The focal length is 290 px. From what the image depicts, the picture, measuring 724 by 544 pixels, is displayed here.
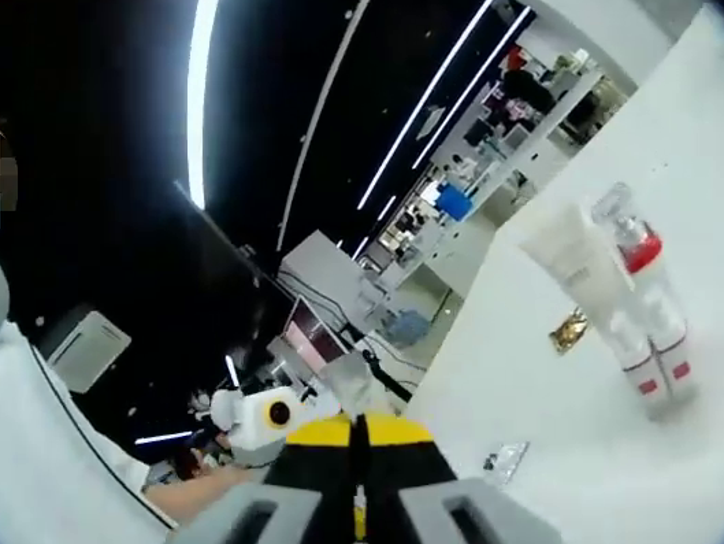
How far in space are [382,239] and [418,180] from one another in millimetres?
1478

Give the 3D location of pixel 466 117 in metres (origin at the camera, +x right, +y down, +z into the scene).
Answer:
(2.061, -3.106, 4.869)

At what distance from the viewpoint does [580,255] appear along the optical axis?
0.160 meters

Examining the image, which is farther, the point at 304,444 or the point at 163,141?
the point at 163,141

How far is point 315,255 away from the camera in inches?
196.53

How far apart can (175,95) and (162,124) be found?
0.221 meters

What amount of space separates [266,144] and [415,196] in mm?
3699

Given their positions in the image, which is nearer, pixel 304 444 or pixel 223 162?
pixel 304 444

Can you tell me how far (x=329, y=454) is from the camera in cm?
7.3

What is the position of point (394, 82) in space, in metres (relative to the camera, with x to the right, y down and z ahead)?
(0.455, -2.636, 3.356)

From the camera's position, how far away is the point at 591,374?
0.227 metres

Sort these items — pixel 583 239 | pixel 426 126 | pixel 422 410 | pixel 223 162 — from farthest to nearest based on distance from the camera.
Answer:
pixel 426 126
pixel 223 162
pixel 422 410
pixel 583 239

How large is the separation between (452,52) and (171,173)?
426.8cm

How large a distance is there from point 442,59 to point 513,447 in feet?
16.182

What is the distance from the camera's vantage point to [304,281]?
473.8cm

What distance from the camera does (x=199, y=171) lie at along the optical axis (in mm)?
1784

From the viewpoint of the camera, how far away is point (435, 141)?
5.431 m

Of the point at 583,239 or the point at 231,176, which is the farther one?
the point at 231,176

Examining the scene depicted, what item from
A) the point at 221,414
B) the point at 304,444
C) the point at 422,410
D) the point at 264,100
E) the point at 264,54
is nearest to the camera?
the point at 304,444

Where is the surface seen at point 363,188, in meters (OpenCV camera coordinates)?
(0.026, -1.584, 5.290)

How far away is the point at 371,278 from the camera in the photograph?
172.98 inches

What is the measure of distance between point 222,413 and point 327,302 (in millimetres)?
4472

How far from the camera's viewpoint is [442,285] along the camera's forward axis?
3.898m
